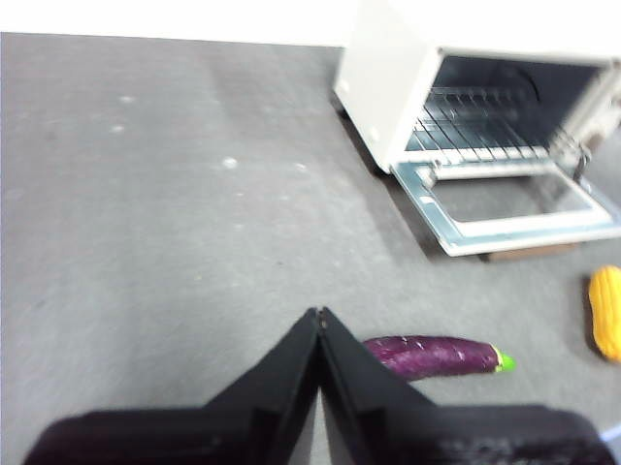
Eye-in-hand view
the eggplant at [417, 357] in-plane fingertip correction (cm; use signs: + is right and down):
8.4, 16.1
the eggplant at [417, 357] z distance from camera (cm):
37.7
